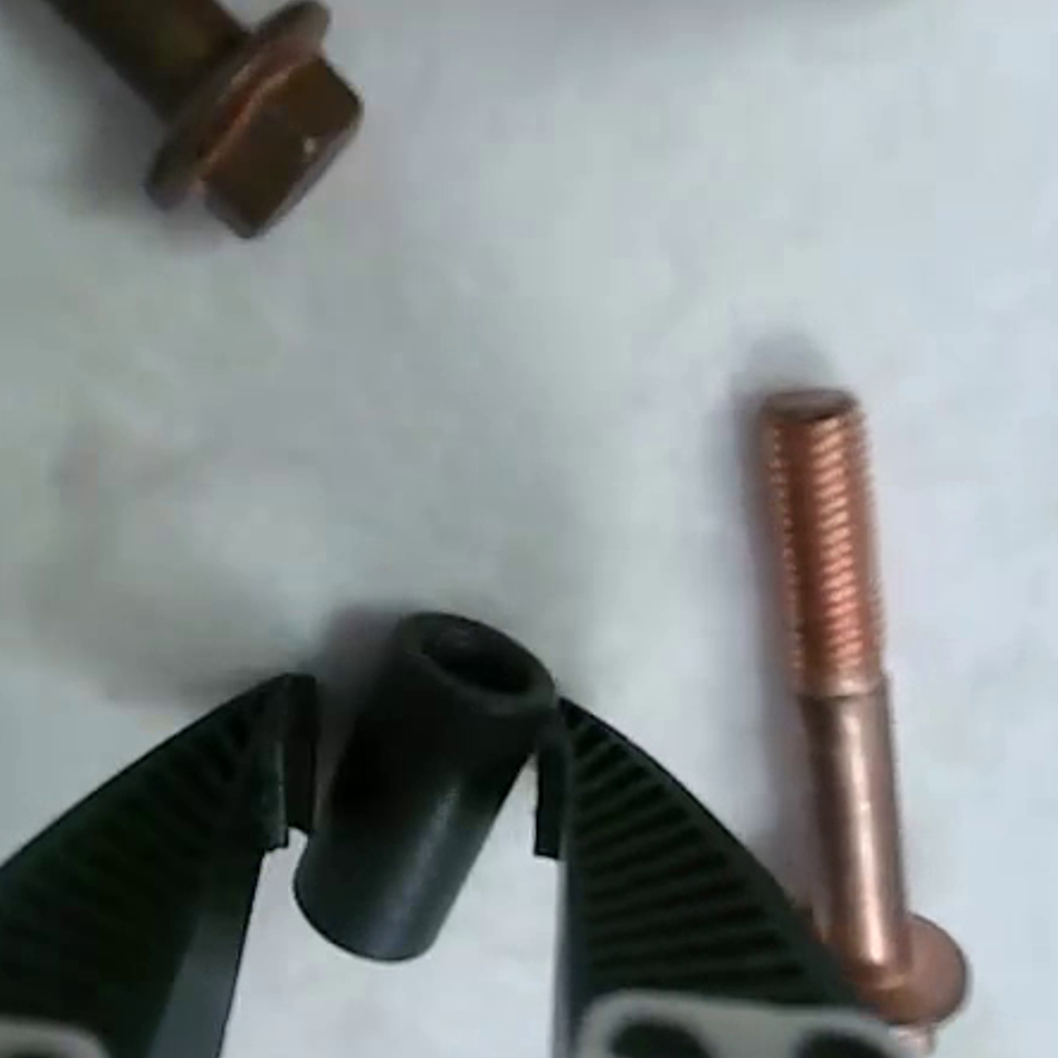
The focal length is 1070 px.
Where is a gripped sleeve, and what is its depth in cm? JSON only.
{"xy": [413, 851], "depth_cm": 12.3}
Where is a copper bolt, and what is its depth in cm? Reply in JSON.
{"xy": [844, 706], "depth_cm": 11.2}
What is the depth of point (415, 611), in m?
0.12
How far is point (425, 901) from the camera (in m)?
0.13
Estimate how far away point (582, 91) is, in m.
0.10
